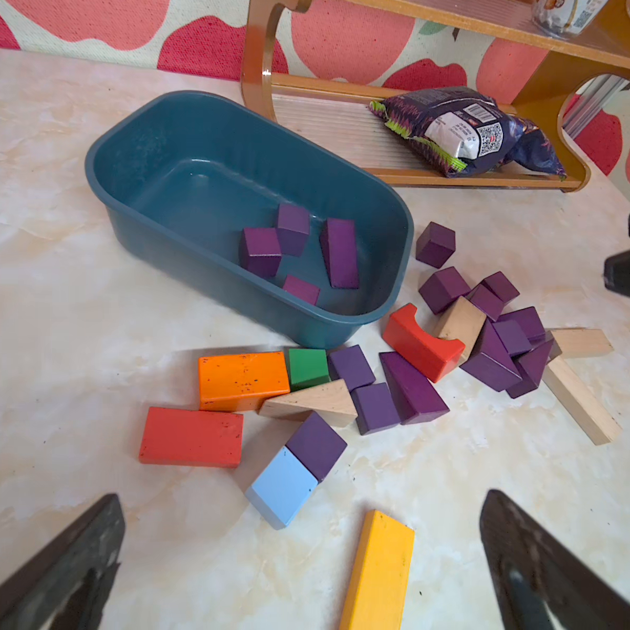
Across and up/down, how far is the yellow block at (377, 566) from where the TCP is pointing?
[A] 4.7 cm right, then 13.5 cm down [B] 4.7 cm right, then 13.5 cm up [C] 4.7 cm left, then 13.5 cm down [D] 4.7 cm left, then 13.5 cm up
[A] 4.7 cm right, then 13.5 cm down

am i left of the red arch block at (422, 340)
[A] No [B] Yes
[B] Yes

In this picture, how far from the camera is the yellow block at (377, 566)?
[A] 41.6 cm [B] 21.0 cm
[B] 21.0 cm

How far into the scene is the red arch block at (422, 340), counting from the camera?
[A] 28.1 cm [B] 12.8 cm [C] 5.9 cm [D] 61.3 cm
[A] 28.1 cm

